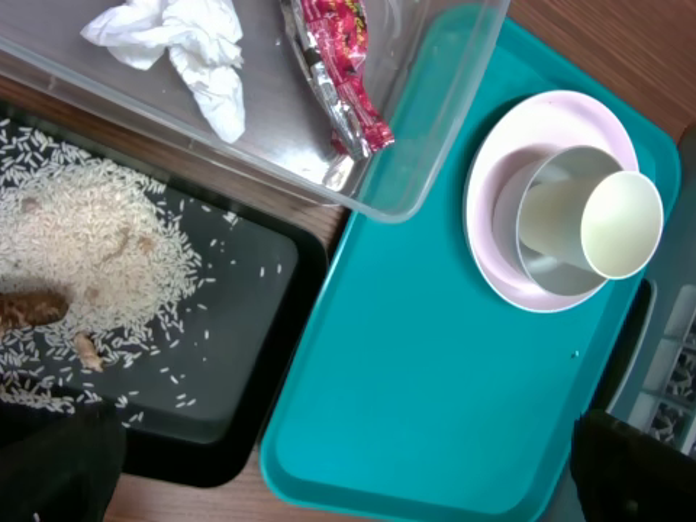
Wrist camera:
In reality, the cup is 9.6 cm wide.
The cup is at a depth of 31.7 cm.
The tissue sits 24.6 cm from the camera.
